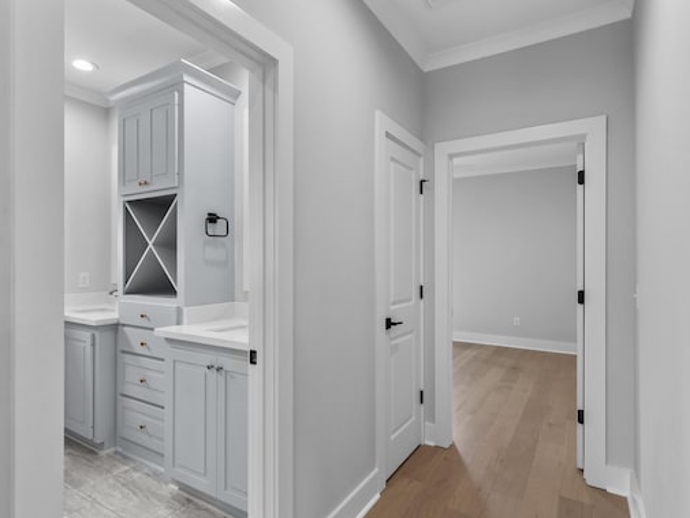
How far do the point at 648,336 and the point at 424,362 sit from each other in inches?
56.4

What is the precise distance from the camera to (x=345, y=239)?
2.02 m

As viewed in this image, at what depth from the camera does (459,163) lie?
603 cm

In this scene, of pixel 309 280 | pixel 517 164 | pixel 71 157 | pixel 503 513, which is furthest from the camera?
pixel 517 164

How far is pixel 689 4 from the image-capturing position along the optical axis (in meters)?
1.07

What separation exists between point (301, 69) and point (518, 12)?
161 centimetres

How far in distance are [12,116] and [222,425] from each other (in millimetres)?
1673

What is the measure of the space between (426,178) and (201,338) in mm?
1913

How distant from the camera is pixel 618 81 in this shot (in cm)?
241

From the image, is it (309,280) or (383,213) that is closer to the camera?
(309,280)

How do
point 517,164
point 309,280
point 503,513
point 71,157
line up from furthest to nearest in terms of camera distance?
point 517,164
point 71,157
point 503,513
point 309,280

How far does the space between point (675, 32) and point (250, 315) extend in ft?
5.46

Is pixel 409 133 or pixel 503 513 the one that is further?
pixel 409 133

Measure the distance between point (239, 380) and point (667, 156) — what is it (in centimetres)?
196

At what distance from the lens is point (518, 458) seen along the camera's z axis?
8.93ft

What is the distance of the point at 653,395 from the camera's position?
1573 mm

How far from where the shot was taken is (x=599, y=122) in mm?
2433

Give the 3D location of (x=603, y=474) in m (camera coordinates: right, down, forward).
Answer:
(1.50, 1.26, 2.36)

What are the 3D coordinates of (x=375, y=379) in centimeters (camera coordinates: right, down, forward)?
(17, 68, 227)

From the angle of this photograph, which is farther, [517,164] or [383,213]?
[517,164]

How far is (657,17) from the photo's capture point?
1541mm

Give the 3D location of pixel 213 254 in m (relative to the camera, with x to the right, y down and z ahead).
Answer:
(-0.90, -0.03, 2.73)

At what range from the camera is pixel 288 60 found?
1614mm
